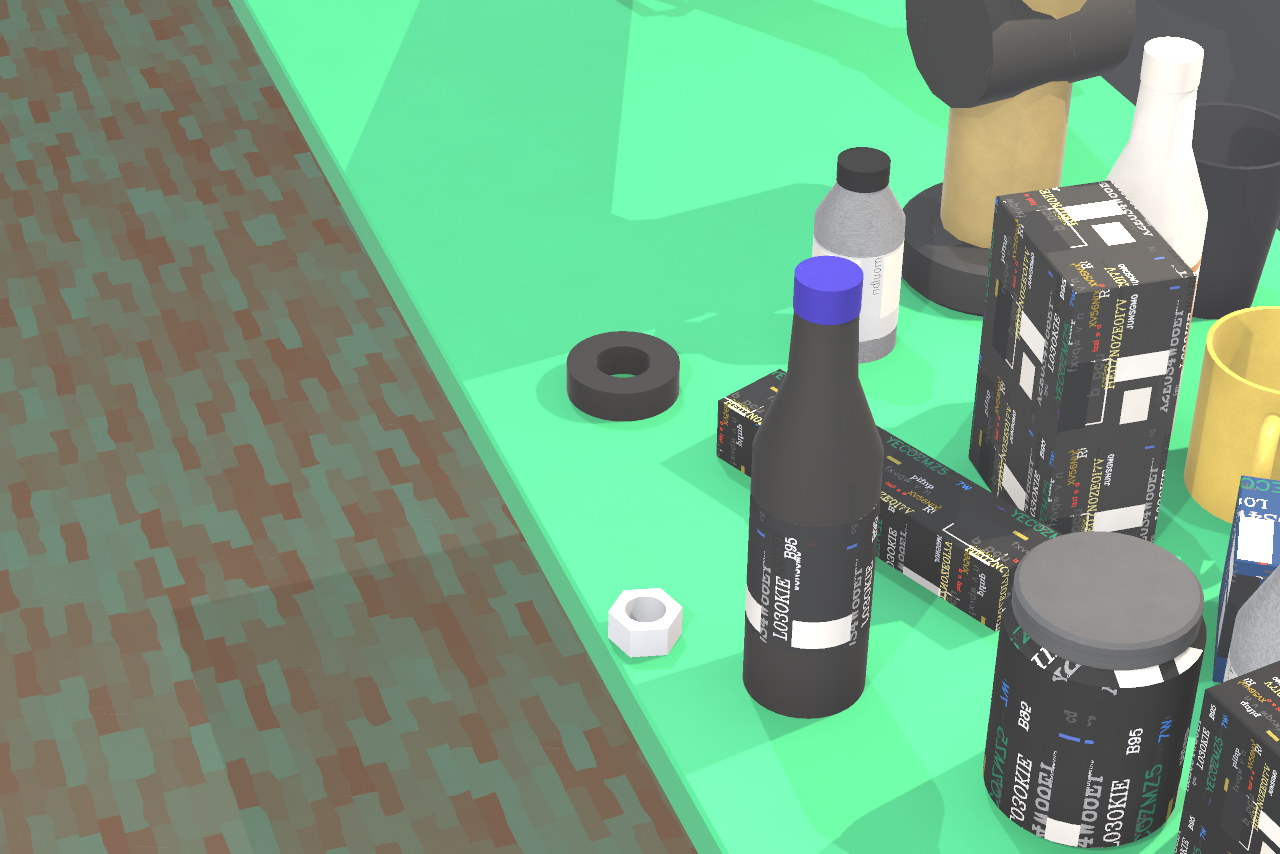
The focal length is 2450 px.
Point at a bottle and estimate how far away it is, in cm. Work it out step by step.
Location: (814, 510)
Opposite edges: (751, 484), (880, 490)
Span in pixels = √((880 − 751)² + (490 − 484)²) = 129 px
Real span ≈ 5.8 cm
Distance from the camera = focal length × real span / span in pixels = 2450 × 5.8 / 129 = 110.2 cm
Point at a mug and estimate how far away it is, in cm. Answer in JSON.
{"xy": [1236, 409], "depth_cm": 126.6}
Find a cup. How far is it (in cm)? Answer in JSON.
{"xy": [1235, 202], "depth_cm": 141.0}
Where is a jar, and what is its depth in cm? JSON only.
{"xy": [1094, 689], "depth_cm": 104.2}
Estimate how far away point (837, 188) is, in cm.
138.3
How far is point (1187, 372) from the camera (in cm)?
142.0
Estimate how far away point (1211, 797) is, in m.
0.959
